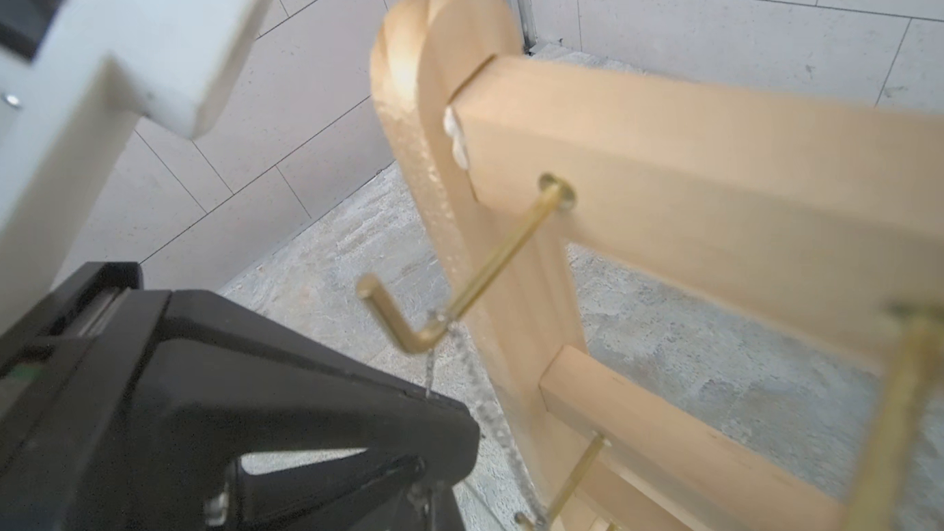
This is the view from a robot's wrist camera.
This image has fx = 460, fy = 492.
<question>Operator check: the gold hook at x=536, y=215 left or right of TCP?</question>
<answer>right</answer>
<question>How far back from the lens is the gold hook at x=536, y=215 (centimeters)?</question>
<answer>6.7 cm, roughly.</answer>
